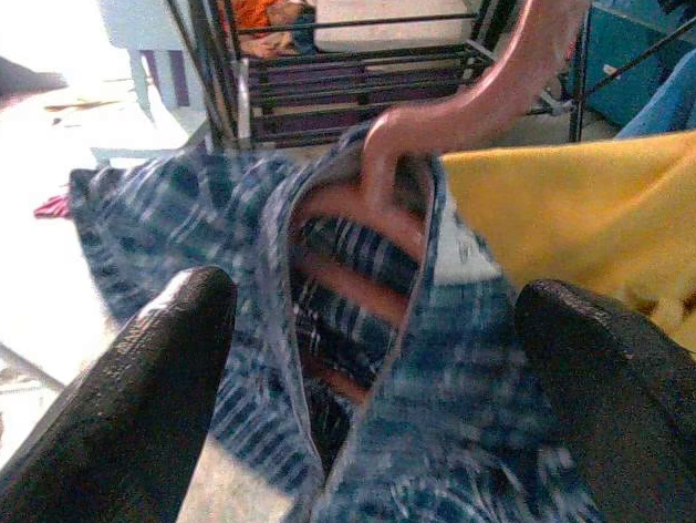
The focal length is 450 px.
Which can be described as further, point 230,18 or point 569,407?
point 230,18

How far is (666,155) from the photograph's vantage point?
124 mm

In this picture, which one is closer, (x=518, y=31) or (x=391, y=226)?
(x=518, y=31)

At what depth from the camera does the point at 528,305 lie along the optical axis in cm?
9.0

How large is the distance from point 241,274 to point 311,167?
0.153 feet

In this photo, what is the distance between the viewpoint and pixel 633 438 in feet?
0.207

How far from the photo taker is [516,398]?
0.103m

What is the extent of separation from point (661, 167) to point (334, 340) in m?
0.105

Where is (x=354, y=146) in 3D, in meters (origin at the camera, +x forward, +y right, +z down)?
(0.088, 0.001, -0.023)

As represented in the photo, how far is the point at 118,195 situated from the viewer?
140 millimetres

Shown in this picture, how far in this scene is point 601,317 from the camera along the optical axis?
0.073 metres

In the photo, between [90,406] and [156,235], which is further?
[156,235]

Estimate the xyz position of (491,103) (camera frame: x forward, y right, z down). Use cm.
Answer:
(7.1, 2.3, -2.5)

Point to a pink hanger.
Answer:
(491, 96)

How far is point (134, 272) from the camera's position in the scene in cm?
14.8

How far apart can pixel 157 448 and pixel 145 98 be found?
4.144 ft

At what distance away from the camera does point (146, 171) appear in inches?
5.21
